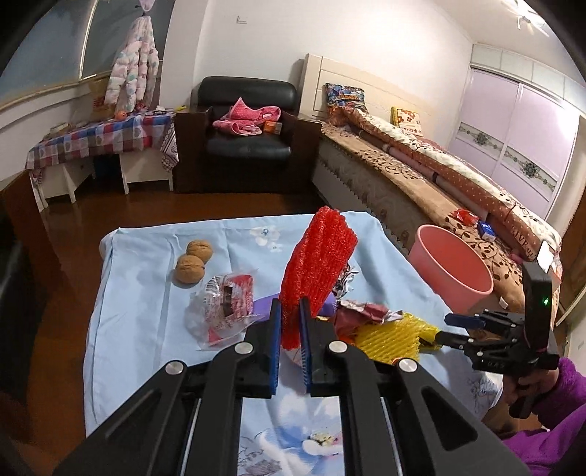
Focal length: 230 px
Operator: From this vantage point, how far off is the surface at (344,361)? Tell me briefly.
Robot: Estimated at 0.067 m.
Operator: Report the depth value at the surface at (257,151). Tell me briefly.
Robot: Roughly 1.287 m.
Operator: Is the surface at (381,245) farther from the camera than the surface at (385,92)? Reply YES or NO.
Robot: NO
Operator: If you measured straight from the surface at (344,361) to the surface at (385,92) with a ruler, what would you get? Tell me briefly.
Robot: approx 2.449 m
Operator: Need depth of the surface at (238,281) from the camera. Tell me briefly.
Robot: Roughly 0.257 m.
Operator: Is it more than 0.6 m from the camera to the surface at (209,77)? Reply YES or NO.
Robot: YES
